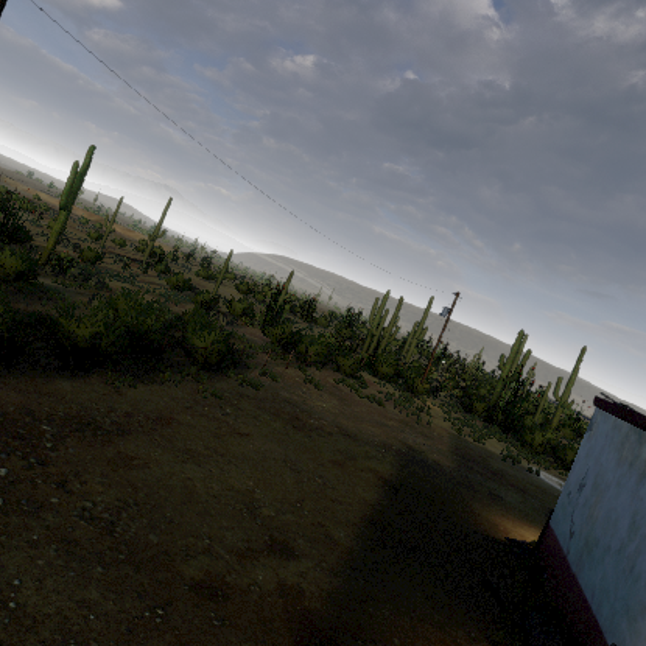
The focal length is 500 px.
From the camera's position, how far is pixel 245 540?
830 centimetres

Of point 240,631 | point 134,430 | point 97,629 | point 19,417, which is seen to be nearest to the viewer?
point 97,629

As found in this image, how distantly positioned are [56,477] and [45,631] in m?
3.05

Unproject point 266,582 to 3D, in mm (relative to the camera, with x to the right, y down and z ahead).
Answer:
(-820, 3630, 7523)

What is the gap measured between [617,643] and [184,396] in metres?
10.7

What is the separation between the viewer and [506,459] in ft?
91.3

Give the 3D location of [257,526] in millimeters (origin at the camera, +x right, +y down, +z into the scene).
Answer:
(-1138, 3404, 8888)

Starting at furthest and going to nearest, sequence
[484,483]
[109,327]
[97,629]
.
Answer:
[484,483], [109,327], [97,629]

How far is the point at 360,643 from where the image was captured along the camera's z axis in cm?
723

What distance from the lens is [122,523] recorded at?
24.1ft

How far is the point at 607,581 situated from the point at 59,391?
443 inches

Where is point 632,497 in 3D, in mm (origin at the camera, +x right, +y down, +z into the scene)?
(5412, 2994, 9418)

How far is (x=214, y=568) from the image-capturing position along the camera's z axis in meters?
7.28

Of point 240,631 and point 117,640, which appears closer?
point 117,640

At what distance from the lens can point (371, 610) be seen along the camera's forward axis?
8.02 m

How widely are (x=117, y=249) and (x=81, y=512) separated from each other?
69621 millimetres

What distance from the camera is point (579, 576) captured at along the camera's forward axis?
10.4m

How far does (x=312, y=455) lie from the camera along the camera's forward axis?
535 inches

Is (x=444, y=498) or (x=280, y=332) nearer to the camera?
(x=444, y=498)

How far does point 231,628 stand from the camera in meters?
6.43

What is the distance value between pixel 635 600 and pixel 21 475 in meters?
9.27

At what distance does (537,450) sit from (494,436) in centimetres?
265

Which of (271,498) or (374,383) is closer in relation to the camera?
(271,498)
